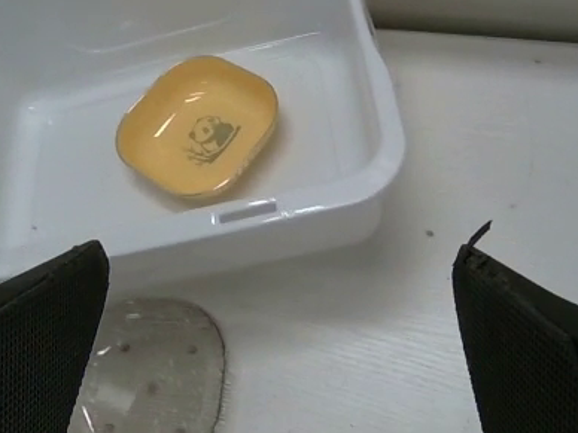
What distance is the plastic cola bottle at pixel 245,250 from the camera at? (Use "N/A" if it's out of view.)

N/A

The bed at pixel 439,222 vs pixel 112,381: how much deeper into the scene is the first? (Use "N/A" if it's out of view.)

N/A

